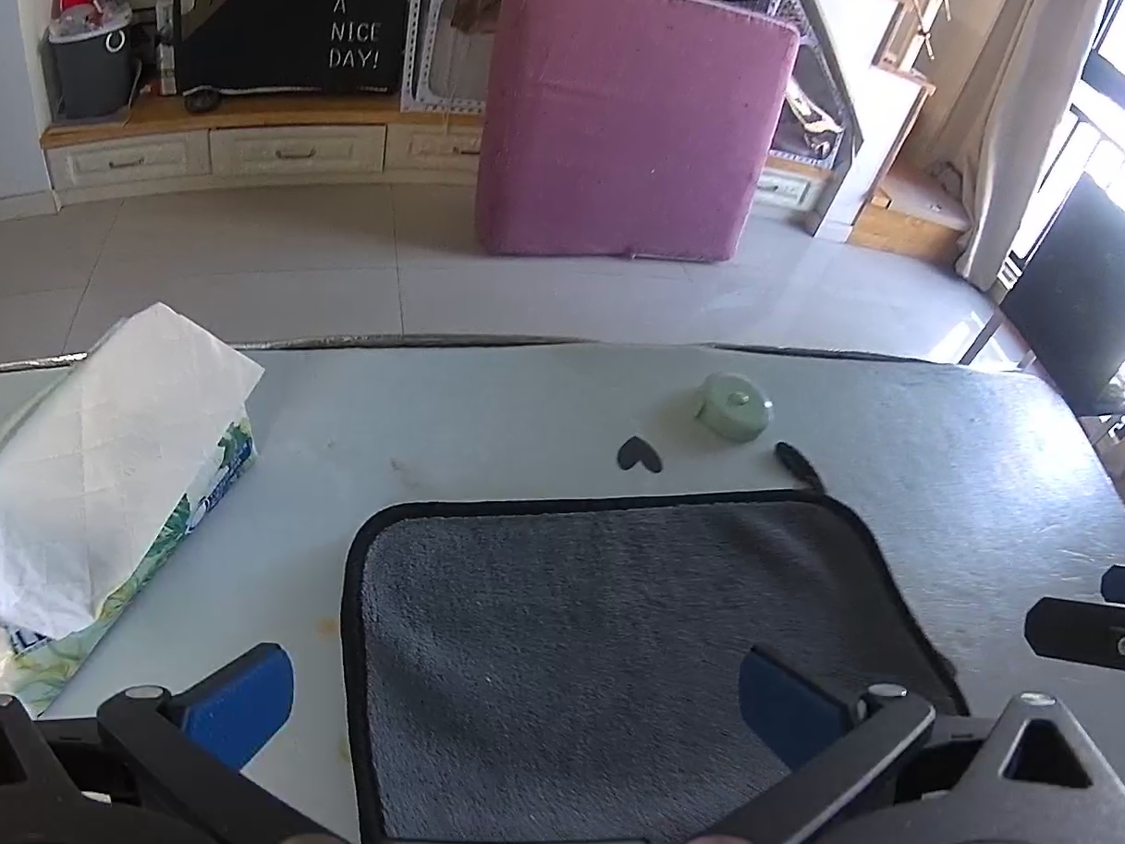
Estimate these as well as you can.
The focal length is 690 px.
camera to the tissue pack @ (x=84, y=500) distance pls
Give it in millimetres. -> It's 246 millimetres away.
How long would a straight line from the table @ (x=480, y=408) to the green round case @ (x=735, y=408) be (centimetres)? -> roughly 15.8 centimetres
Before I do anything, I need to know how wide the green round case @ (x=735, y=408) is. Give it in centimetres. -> 4.8 centimetres wide.
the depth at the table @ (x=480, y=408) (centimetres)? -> Looks like 39.1 centimetres.
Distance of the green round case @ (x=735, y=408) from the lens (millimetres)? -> Close to 412 millimetres.
